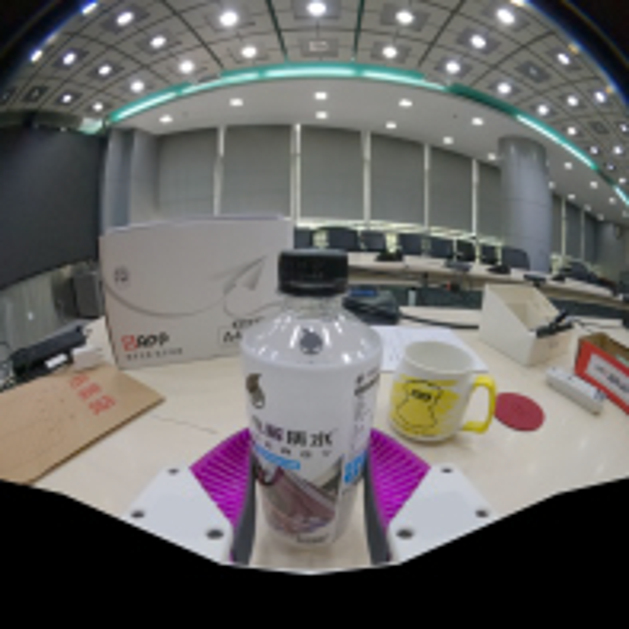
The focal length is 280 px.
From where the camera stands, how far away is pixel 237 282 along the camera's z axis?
1.352ft

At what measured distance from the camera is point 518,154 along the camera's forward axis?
3030 mm

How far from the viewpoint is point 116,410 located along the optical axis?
26.4 cm

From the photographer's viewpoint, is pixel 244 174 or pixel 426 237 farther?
pixel 426 237

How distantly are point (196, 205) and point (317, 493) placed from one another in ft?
17.53

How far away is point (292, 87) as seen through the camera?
2804 mm

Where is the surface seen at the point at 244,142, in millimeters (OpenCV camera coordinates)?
(-1279, -3182, 4301)

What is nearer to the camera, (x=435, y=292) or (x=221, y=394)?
(x=221, y=394)

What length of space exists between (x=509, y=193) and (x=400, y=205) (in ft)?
7.39

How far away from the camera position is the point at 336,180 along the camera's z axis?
478.1cm

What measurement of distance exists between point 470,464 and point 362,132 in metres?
5.75

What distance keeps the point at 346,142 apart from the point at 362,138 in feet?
1.12

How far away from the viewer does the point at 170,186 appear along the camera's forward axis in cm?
429.7

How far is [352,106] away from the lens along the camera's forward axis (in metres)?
3.41

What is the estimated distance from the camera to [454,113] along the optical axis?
2943 millimetres

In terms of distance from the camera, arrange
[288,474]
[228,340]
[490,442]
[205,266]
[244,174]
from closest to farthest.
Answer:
[288,474], [490,442], [205,266], [228,340], [244,174]

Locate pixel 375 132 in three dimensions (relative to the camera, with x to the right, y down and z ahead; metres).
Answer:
(1.195, -3.576, 4.523)

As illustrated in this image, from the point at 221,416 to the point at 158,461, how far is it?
0.318 ft

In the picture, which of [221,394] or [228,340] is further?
[228,340]

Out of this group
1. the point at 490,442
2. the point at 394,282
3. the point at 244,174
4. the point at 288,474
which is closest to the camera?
the point at 288,474

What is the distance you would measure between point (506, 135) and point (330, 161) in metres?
3.39

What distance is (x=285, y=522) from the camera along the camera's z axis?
0.11 m

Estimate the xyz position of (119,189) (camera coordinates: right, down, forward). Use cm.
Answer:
(-306.1, -199.3, 324.4)
